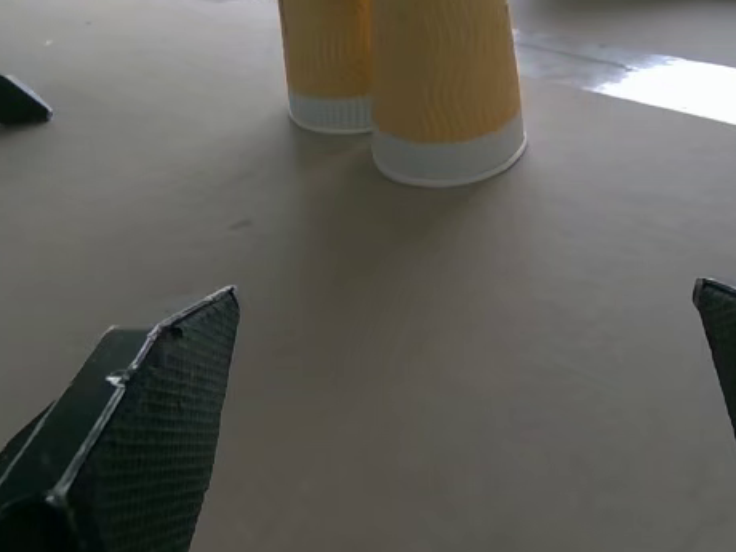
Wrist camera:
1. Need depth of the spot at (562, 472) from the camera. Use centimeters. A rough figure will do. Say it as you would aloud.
Fifteen centimetres.
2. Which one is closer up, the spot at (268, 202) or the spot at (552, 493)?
The spot at (552, 493).
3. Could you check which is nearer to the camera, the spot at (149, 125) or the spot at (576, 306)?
The spot at (576, 306).
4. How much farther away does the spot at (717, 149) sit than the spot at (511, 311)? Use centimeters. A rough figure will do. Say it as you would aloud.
Six centimetres.
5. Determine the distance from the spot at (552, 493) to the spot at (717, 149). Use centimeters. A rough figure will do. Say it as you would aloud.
Eighteen centimetres.
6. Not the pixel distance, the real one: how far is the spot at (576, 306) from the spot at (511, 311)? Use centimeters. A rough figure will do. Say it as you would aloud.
Two centimetres.
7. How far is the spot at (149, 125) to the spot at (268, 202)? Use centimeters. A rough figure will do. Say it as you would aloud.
Twelve centimetres.
